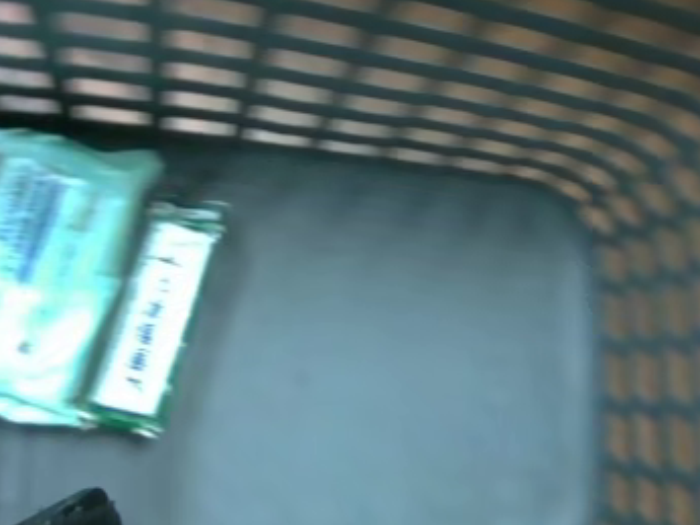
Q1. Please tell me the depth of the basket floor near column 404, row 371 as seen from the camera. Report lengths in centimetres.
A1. 35.5 cm

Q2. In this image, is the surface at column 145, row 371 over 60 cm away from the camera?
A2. No

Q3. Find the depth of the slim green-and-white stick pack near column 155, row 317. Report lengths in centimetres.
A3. 30.2 cm

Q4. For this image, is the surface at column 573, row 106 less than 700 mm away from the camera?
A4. Yes

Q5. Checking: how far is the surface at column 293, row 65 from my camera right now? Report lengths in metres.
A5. 0.270 m

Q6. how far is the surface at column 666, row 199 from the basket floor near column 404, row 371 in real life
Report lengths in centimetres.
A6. 16.6 cm

